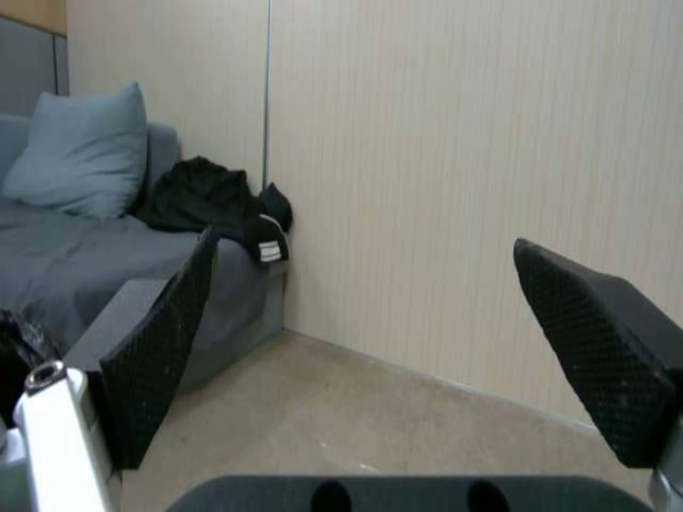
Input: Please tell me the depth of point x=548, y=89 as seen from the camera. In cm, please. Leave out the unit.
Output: 84.9
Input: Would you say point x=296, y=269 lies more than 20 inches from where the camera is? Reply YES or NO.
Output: YES
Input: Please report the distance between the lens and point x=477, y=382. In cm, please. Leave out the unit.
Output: 98.6
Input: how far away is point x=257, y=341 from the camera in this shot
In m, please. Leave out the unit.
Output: 1.127
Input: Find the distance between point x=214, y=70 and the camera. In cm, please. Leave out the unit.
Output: 128.1
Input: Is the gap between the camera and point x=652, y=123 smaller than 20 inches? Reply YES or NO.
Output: NO
